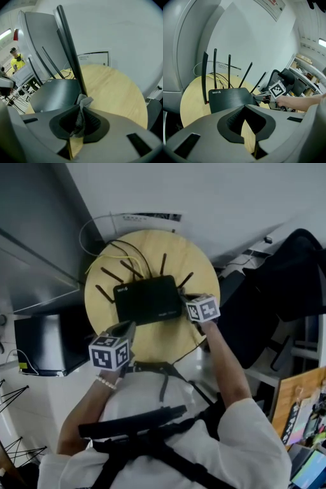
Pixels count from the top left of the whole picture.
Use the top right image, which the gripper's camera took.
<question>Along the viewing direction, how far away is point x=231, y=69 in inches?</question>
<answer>19.6 inches</answer>
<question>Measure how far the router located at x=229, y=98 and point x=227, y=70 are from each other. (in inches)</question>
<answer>14.0 inches</answer>
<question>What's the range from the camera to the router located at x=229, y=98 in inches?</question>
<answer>8.9 inches</answer>
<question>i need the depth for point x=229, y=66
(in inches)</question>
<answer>8.2 inches</answer>
